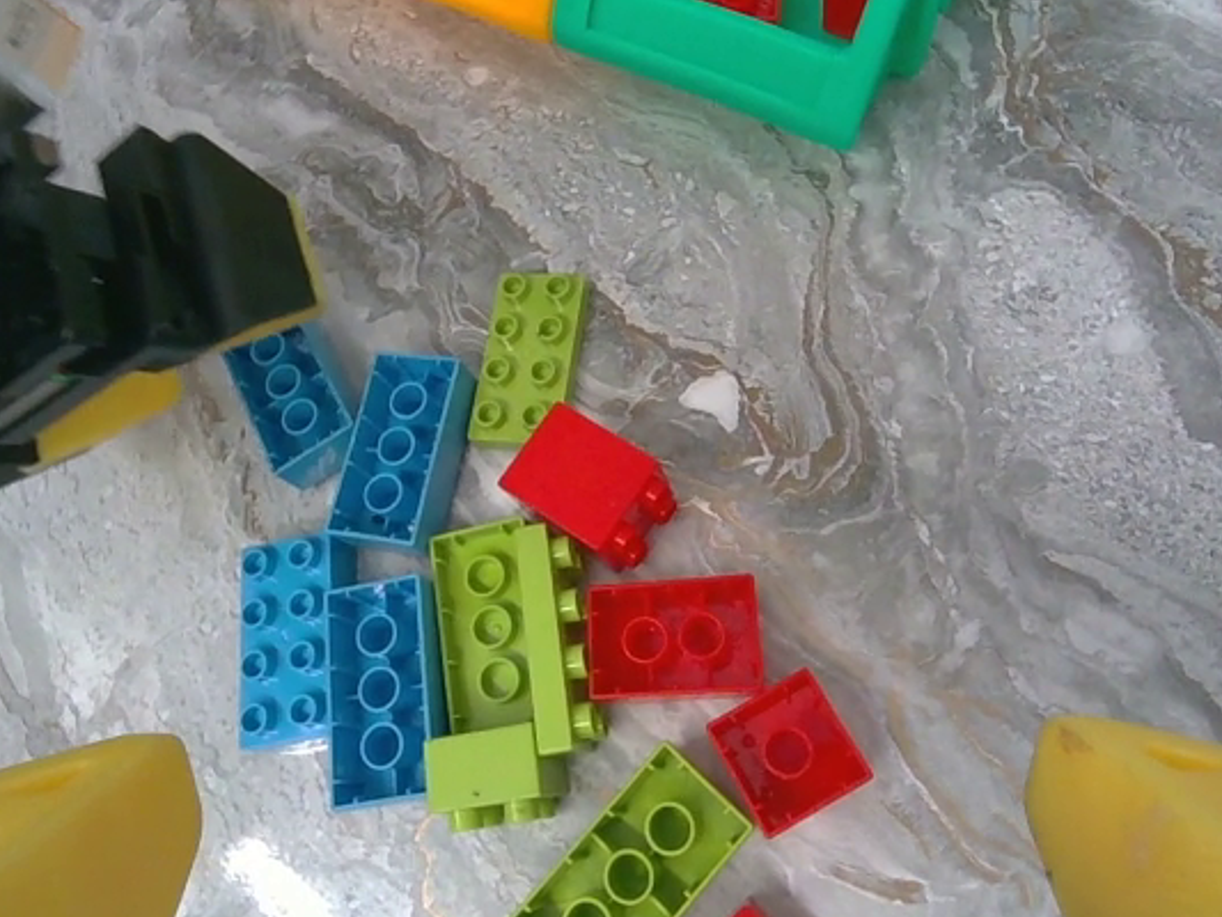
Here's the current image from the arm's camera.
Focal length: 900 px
How wide is the small red studded plastic brick at (789, 750) where the fingers would close on it?
1.2 inches
What's the as-the-crow-flies distance from the lime green lego at (672, 831) to the small red studded plastic brick at (789, 750)?
1.5 inches
